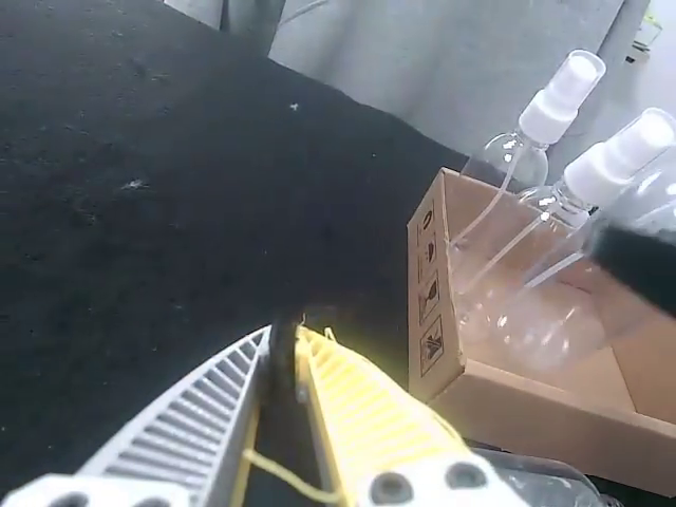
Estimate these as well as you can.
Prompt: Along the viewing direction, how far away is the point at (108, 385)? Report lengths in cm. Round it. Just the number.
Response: 19

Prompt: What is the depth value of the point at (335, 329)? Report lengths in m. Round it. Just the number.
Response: 0.25

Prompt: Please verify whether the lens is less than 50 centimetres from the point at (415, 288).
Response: Yes.

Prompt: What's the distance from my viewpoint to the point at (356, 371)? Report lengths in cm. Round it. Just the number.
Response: 11

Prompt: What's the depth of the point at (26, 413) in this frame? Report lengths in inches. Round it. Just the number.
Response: 7

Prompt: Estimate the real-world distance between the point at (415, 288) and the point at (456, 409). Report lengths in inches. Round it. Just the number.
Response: 3

